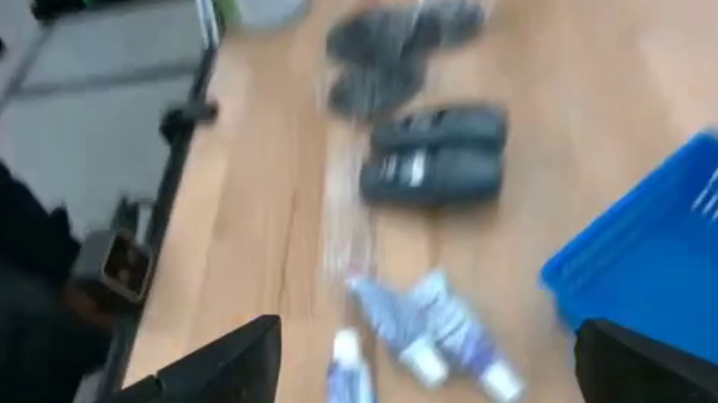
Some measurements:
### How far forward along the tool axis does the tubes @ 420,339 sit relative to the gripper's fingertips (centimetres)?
about 17.7 cm

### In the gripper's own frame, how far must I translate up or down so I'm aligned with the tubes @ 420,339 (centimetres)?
down: 10.7 cm

